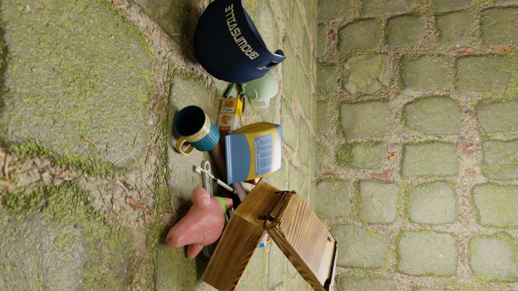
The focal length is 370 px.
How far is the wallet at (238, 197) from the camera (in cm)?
116.9
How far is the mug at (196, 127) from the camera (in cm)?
92.4
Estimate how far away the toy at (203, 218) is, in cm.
91.6
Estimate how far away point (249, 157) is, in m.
1.094
